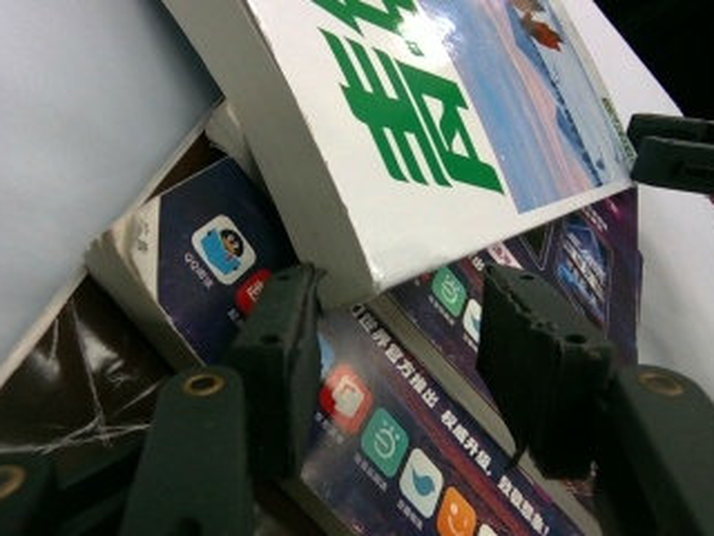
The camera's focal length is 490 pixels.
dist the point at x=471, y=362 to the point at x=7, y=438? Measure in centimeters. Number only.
10.9

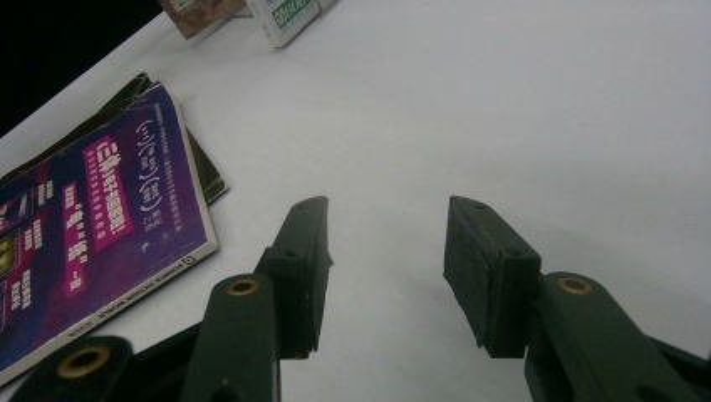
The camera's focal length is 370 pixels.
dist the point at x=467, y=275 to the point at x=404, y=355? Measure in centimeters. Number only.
5.4

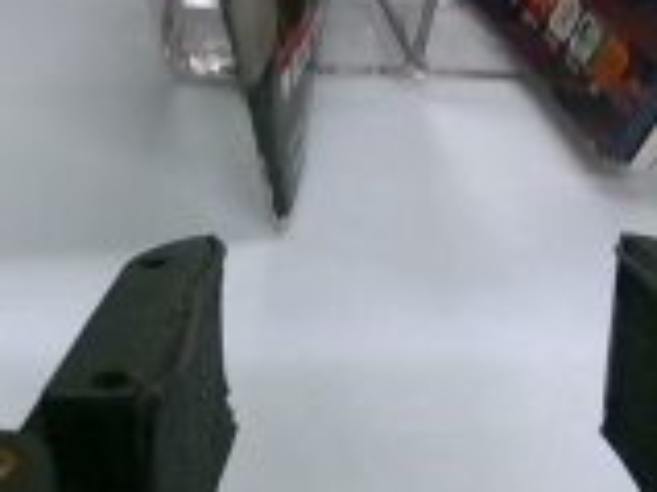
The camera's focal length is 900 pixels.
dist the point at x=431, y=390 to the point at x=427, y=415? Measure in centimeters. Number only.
0.7

